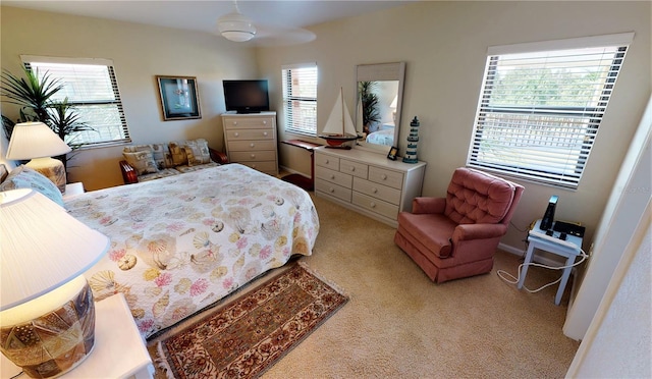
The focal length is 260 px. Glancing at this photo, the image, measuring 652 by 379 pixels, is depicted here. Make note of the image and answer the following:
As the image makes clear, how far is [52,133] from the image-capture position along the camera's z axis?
233cm

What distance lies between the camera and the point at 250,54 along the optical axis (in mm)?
4734

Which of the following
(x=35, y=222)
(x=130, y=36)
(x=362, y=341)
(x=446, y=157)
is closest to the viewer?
(x=35, y=222)

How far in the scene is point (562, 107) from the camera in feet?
7.11

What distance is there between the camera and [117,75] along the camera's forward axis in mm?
3531

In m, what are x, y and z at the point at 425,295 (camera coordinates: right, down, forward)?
(0.79, 0.85, 2.08)

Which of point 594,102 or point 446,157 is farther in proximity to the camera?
point 446,157

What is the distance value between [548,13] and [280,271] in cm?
304

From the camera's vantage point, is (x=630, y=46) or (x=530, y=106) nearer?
(x=630, y=46)

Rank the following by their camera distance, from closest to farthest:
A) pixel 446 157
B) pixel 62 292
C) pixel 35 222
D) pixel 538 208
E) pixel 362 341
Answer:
pixel 35 222
pixel 62 292
pixel 362 341
pixel 538 208
pixel 446 157

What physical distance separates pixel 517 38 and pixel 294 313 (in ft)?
9.52

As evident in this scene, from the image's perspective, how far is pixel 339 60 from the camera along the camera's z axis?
3.64m

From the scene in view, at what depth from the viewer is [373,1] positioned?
2.79m

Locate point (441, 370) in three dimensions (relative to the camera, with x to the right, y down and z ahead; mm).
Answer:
(674, 1055, 1530)

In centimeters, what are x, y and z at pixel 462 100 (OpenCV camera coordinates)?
(138, -91, 267)

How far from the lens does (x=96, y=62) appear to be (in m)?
3.36

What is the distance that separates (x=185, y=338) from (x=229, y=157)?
10.9ft

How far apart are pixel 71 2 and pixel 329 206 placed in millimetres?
3606

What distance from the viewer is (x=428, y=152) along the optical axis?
3.07 meters

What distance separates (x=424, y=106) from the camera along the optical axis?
9.73 ft

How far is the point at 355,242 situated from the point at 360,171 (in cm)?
95

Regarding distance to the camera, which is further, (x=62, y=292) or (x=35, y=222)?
(x=62, y=292)

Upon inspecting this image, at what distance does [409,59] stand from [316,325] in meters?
2.85
